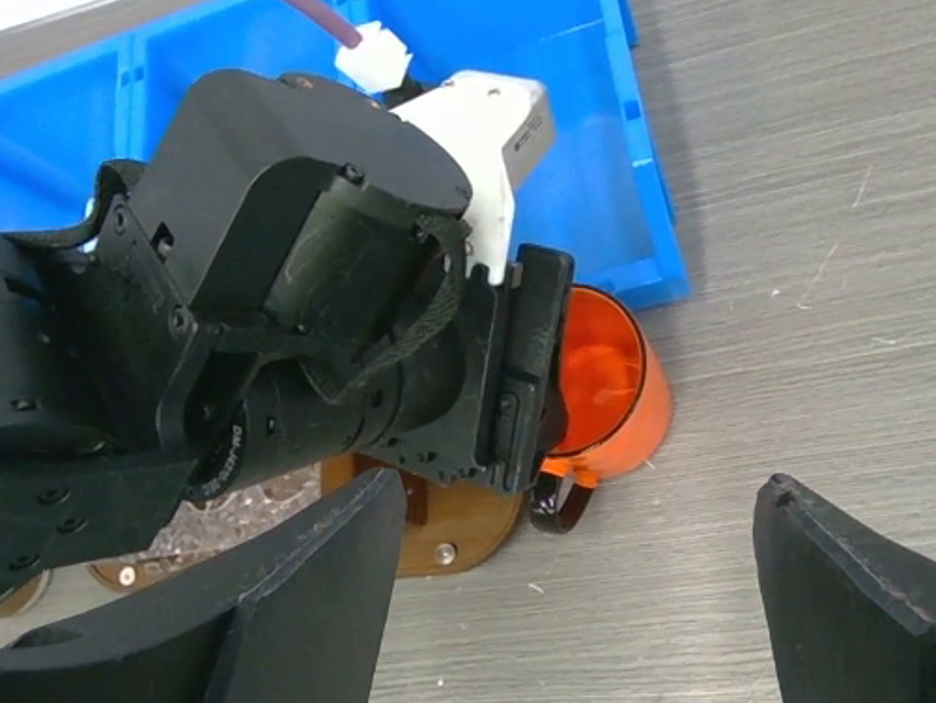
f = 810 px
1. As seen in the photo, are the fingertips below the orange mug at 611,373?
yes
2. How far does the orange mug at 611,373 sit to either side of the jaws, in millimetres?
16 millimetres right
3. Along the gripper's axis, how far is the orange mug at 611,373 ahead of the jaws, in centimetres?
approximately 19.9 centimetres
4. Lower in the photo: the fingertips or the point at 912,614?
the point at 912,614
